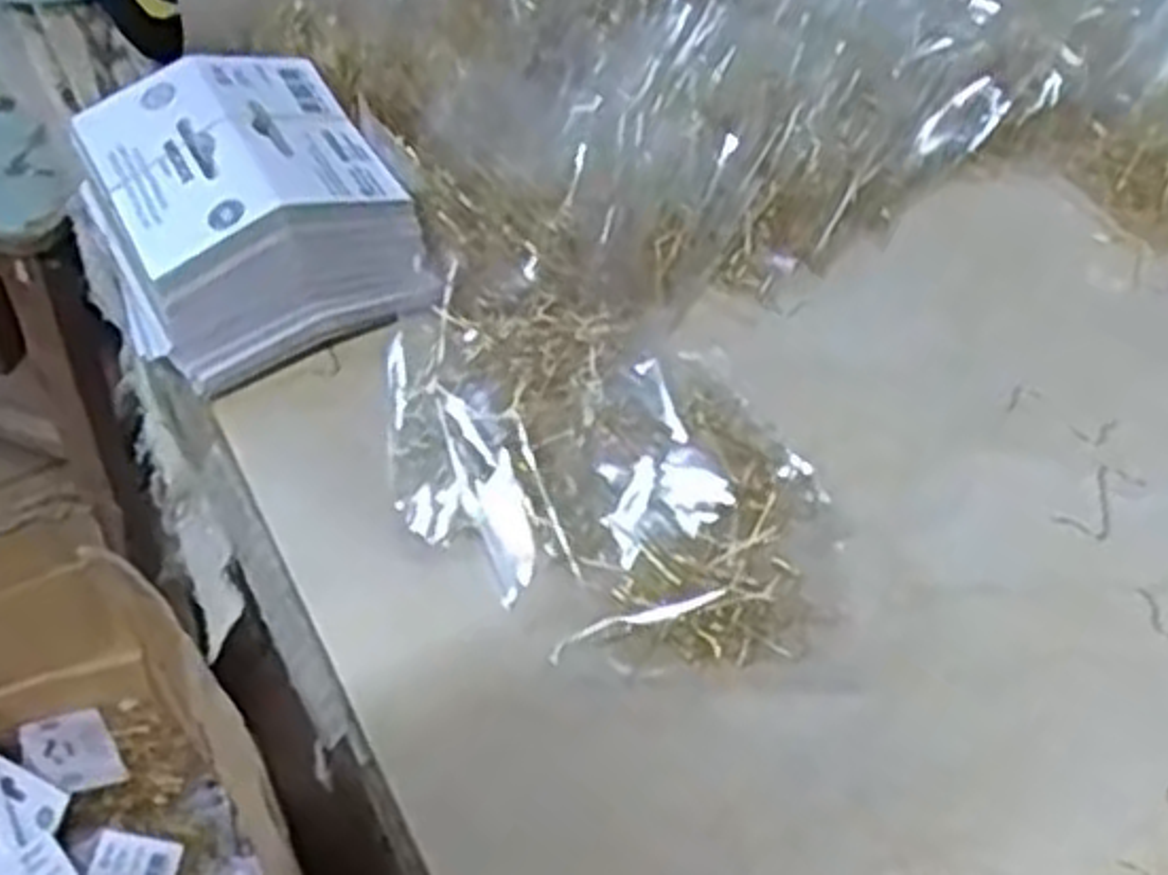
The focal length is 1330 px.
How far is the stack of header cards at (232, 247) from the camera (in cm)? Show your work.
Opposite edges: (174, 61), (322, 345)
Actual span ≈ 11.9 cm
Apparent span = √((322 − 174)² + (345 − 61)²) = 320 px
Distance = focal length × actual span ÷ apparent span = 1330 × 11.9 ÷ 320 = 49.5 cm
